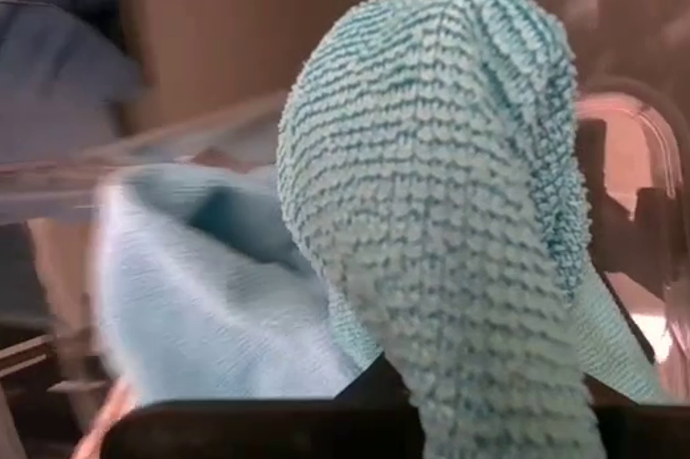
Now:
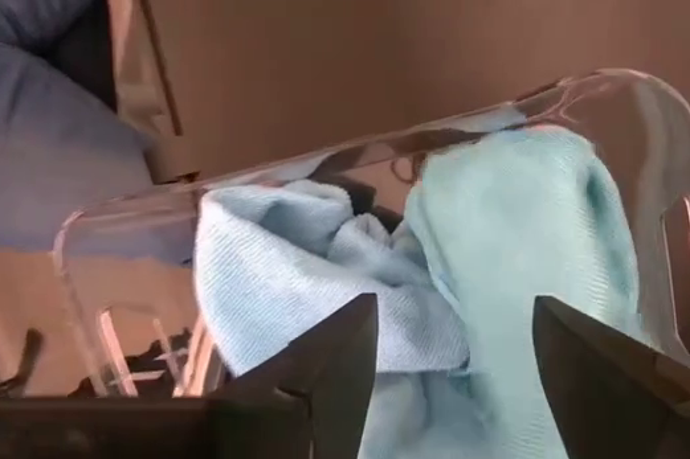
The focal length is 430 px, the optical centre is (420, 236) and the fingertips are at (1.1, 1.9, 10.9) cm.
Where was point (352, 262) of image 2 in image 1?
[314, 278]
